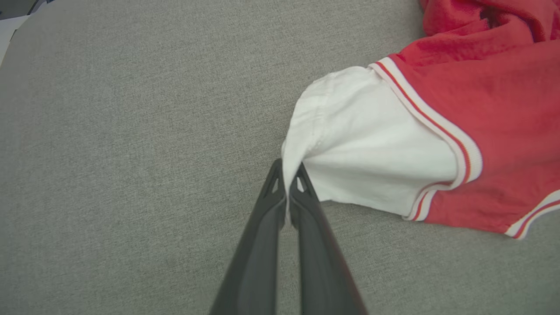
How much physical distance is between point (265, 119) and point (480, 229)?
19.1 centimetres

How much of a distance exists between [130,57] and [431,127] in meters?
0.267

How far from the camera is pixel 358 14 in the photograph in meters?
0.207

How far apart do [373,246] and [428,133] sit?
0.300 ft

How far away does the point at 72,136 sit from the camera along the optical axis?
0.190 m

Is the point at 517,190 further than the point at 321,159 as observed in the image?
Yes

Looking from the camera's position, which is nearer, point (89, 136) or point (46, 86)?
point (89, 136)

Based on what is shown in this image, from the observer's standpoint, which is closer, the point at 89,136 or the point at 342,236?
the point at 342,236

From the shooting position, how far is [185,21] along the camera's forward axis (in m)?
0.215

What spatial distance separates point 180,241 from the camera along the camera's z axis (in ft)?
0.536

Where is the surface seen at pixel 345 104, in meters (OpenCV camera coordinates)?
(0.042, -0.029, 0.137)

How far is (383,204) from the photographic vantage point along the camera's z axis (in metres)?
0.156

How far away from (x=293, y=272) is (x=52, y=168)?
9.10 inches

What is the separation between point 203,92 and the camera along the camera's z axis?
0.626 feet

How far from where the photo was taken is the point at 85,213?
171 millimetres

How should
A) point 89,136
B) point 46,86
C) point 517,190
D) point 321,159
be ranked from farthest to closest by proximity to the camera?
point 46,86 → point 89,136 → point 517,190 → point 321,159

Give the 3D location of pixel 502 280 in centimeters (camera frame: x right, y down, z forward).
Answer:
(17.6, 10.3, 15.7)

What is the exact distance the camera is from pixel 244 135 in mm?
179

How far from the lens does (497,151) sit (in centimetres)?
13.3

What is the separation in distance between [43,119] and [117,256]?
0.526ft

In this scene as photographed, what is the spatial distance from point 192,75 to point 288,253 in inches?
6.86

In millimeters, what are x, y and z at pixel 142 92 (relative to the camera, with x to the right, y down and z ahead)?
(-128, -53, 195)

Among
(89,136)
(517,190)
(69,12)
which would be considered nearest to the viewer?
(517,190)
